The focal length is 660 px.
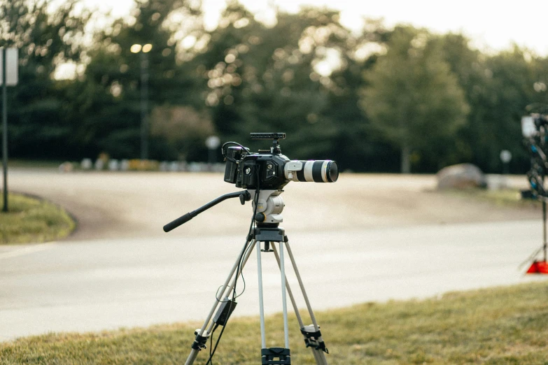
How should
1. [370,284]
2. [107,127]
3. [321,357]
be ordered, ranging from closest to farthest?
[321,357], [370,284], [107,127]

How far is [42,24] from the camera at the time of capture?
1569cm

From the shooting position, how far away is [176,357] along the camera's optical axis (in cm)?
471

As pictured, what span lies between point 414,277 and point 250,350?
202 inches

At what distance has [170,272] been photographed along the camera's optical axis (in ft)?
31.6

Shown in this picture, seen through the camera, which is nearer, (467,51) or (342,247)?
(342,247)

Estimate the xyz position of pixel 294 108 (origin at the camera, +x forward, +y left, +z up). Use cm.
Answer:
(5162, -165, 586)

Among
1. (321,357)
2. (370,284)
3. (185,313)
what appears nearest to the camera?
(321,357)

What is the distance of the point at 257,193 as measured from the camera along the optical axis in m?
3.36

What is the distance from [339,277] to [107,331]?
15.4 feet

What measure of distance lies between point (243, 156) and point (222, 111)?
5010 centimetres

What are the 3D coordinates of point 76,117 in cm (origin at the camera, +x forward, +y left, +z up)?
(4416, 1327, 435)

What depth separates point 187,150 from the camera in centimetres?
4750

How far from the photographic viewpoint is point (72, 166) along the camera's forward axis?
38.1 meters

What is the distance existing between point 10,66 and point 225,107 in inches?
1586

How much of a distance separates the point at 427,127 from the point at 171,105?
19.9 meters

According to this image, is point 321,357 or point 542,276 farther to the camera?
point 542,276

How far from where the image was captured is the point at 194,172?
37.7 metres

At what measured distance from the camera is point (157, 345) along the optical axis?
197 inches

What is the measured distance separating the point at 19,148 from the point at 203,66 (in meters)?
17.0

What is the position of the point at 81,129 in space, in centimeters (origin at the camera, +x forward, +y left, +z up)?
(4462, 1308, 359)

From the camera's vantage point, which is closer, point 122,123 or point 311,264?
point 311,264

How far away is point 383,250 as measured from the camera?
12688 millimetres
